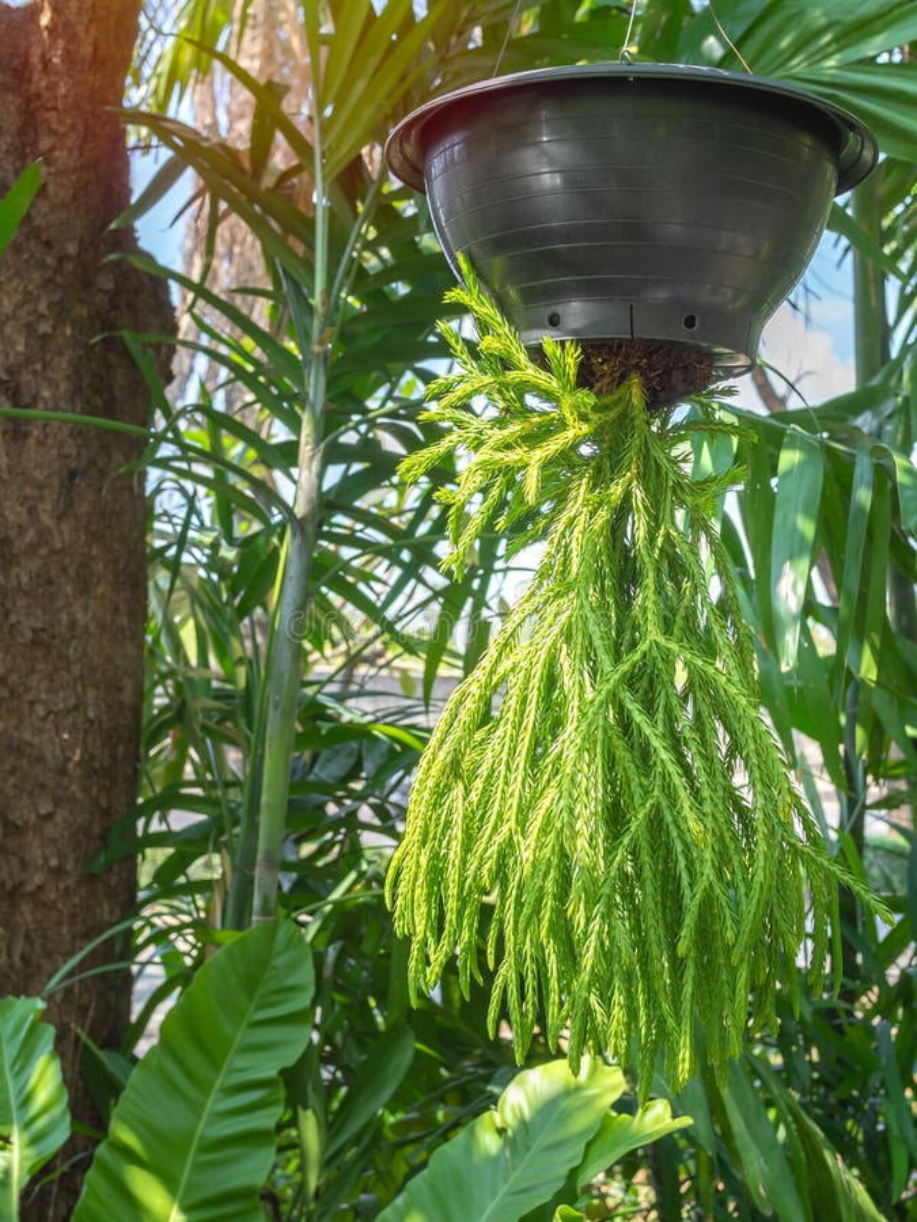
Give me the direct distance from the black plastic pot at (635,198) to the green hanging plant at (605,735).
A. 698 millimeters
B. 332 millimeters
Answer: B.
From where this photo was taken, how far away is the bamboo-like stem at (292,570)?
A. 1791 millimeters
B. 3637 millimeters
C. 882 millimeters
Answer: A.
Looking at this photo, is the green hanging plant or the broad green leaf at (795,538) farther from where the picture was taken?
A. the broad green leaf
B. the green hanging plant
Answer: A.
